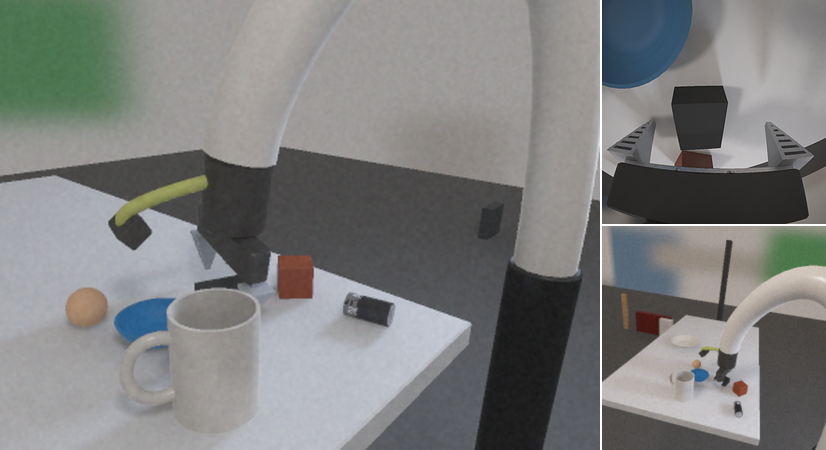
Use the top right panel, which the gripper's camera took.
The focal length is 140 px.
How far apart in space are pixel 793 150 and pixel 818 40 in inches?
3.71

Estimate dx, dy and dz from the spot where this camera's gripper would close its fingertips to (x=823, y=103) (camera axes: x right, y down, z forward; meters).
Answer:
(0.141, -0.022, 0.015)

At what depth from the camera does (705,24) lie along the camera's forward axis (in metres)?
0.08

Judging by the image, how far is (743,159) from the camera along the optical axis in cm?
20.3

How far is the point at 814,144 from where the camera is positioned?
1978mm

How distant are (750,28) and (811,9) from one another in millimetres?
54

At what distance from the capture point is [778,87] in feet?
0.39

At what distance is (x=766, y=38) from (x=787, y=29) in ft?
0.06

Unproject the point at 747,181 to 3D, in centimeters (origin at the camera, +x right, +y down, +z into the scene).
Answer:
(1.9, 4.1, 7.6)

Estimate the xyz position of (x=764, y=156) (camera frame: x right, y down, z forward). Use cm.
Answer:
(7.8, 6.9, 20.6)

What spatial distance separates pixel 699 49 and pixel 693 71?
0.055 feet

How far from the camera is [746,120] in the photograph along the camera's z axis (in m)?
0.14

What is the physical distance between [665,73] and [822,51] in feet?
0.44

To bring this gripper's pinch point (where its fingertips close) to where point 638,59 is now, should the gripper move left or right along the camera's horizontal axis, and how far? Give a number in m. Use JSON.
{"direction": "left", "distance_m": 0.044}

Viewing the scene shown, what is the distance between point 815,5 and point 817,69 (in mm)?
61

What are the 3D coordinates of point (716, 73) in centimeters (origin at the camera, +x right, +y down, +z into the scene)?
(0.2, -2.8, 10.4)

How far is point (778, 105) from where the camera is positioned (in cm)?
13.4

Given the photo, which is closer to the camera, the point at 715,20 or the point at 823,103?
the point at 715,20

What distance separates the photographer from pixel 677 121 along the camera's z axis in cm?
10.2

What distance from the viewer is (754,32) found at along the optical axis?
8.4cm

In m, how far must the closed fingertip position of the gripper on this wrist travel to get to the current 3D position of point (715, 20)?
0.08

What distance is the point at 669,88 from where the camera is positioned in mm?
107

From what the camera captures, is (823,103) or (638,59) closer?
(638,59)
